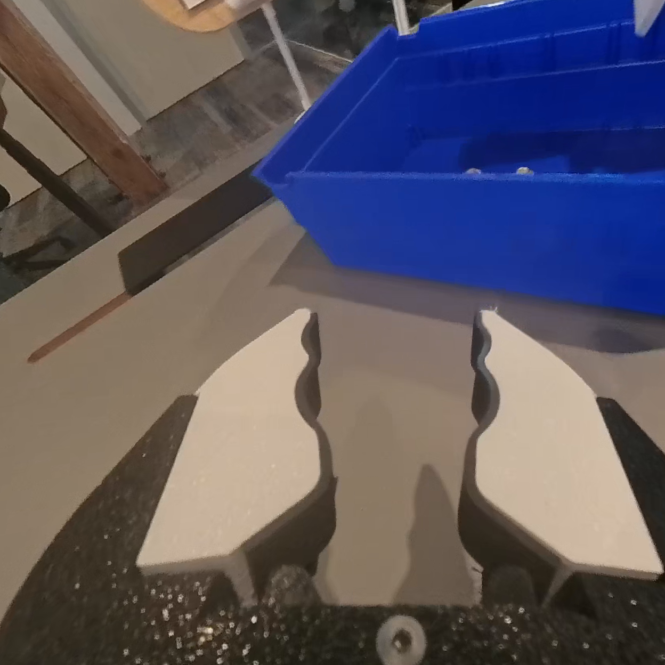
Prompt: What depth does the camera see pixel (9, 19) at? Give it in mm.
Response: About 1954 millimeters.

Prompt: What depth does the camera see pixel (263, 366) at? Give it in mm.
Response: About 104 millimeters.

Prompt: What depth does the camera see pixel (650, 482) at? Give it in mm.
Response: About 65 millimeters.

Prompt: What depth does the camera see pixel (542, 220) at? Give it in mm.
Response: About 208 millimeters.

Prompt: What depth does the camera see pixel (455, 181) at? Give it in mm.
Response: About 218 millimeters.

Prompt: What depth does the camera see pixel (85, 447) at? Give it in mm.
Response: About 379 millimeters.

